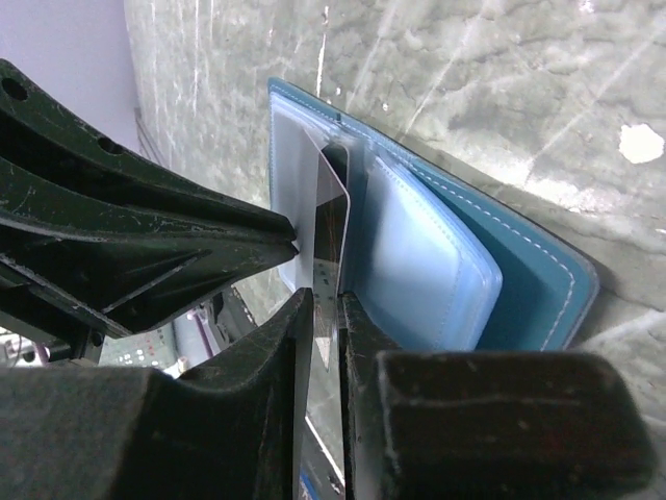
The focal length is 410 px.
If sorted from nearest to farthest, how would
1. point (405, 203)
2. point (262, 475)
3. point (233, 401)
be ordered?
point (233, 401) < point (262, 475) < point (405, 203)

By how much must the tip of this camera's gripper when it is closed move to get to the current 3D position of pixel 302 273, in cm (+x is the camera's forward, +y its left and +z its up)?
(3.7, 1.4, 0.5)

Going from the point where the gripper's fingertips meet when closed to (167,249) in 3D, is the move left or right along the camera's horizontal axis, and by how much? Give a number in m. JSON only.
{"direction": "left", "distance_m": 0.065}

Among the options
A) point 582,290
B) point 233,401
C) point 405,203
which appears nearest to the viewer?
point 233,401

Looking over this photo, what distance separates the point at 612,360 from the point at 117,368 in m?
0.10

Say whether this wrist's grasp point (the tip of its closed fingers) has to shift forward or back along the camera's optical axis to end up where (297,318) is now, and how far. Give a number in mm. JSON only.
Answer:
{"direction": "back", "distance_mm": 37}

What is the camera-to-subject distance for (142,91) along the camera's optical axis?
0.55 m

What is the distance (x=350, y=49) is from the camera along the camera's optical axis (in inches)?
5.59

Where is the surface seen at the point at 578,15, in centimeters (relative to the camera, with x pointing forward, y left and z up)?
(7.9, -4.6, 4.5)

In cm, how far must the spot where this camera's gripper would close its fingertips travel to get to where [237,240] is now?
4.6

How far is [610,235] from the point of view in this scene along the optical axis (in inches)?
3.26

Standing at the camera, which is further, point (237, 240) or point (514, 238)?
point (237, 240)

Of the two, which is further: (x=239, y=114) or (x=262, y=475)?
(x=239, y=114)

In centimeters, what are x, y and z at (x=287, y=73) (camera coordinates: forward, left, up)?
(18.5, 2.4, 7.9)

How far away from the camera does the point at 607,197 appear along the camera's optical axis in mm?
82

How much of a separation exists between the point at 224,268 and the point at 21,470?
0.15 m

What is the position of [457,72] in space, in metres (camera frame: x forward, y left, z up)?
(0.106, -0.030, 0.045)

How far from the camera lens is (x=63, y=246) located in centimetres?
14.8

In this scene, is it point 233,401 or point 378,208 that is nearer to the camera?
point 233,401

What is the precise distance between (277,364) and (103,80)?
0.64 metres

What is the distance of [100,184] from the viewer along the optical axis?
15.6 centimetres

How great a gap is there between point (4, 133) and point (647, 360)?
0.19 metres

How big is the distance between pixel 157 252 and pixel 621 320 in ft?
0.50

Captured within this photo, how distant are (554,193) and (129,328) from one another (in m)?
0.17

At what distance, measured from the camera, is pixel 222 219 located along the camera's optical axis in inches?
6.87

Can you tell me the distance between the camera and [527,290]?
0.10 meters

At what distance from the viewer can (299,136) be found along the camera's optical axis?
0.16 m
